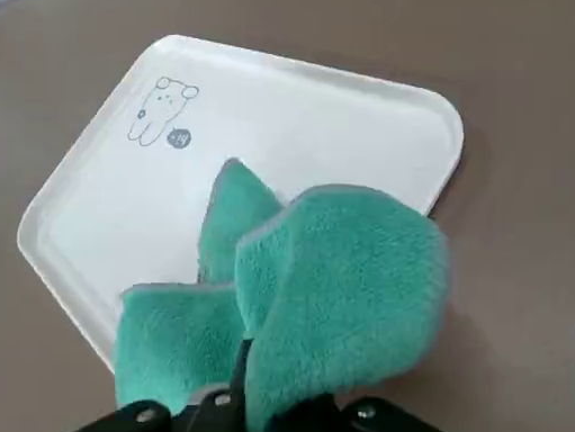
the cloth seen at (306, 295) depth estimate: 119 mm
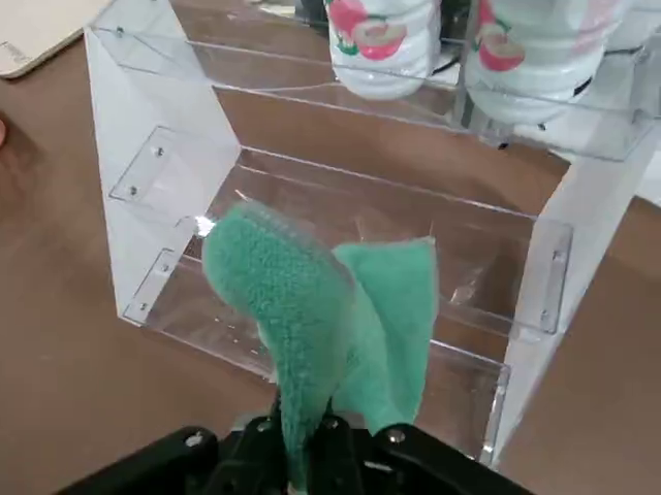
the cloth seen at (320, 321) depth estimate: 116 mm
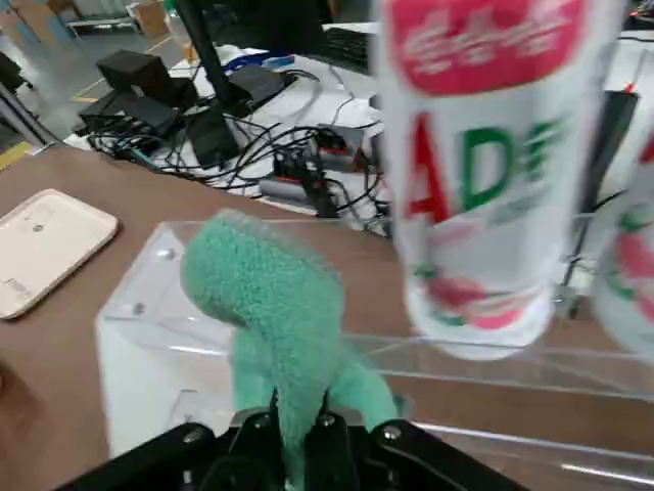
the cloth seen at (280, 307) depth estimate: 121 mm
